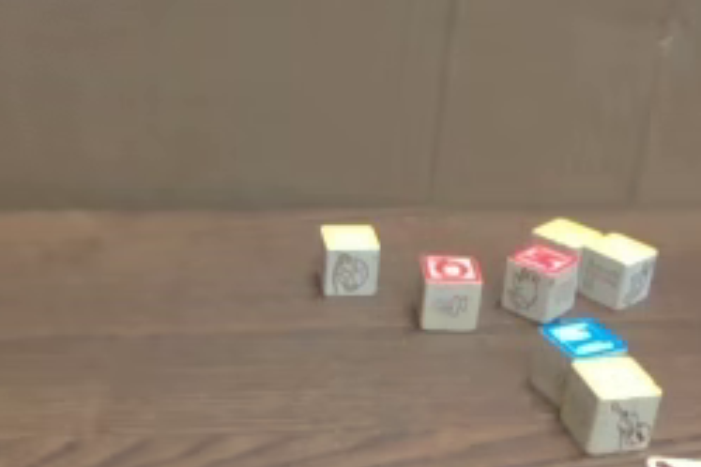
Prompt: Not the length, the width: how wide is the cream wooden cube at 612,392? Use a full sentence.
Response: The cream wooden cube at 612,392 is roughly 38 mm across.

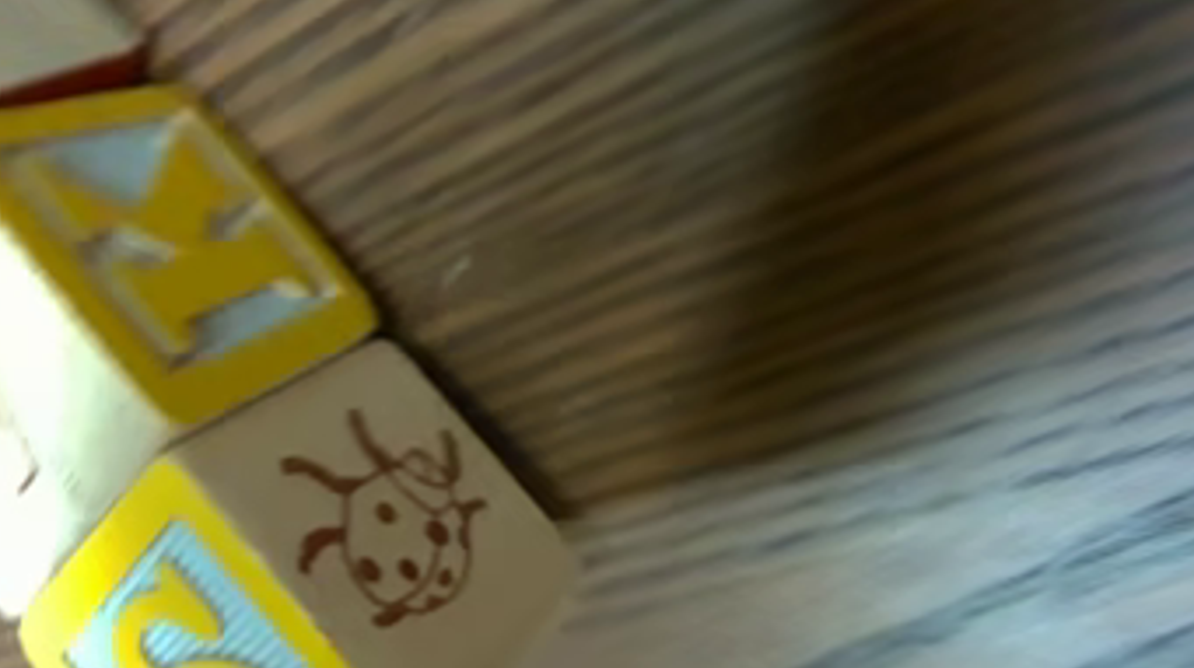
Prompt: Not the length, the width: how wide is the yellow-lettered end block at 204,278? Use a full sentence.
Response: The yellow-lettered end block at 204,278 is roughly 31 mm across.

